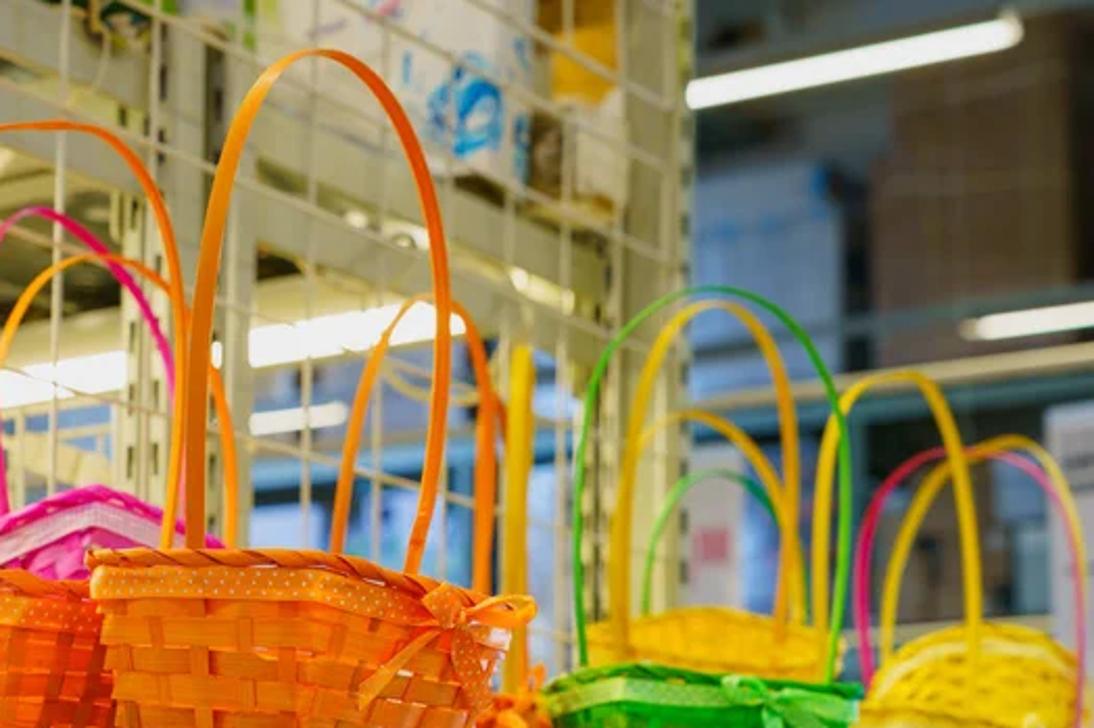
Q: Is the breadth of the orange handle loop seen at (209, 288) smaller than 0.081 metres?
(A) No (B) Yes
A: A
Q: how long the basket rim seen at (278, 560) in real life
(A) 0.20 metres (B) 0.10 metres
A: A
Q: Of the green wicker basket seen at (704, 706) and the orange ribbon bow seen at (462, 641), which has the smaller depth?
(A) the orange ribbon bow (B) the green wicker basket
A: A
Q: Please tell me how long the orange ribbon bow seen at (462, 641) is.
(A) 0.20 metres (B) 0.39 metres (C) 0.05 metres (D) 0.10 metres
A: D
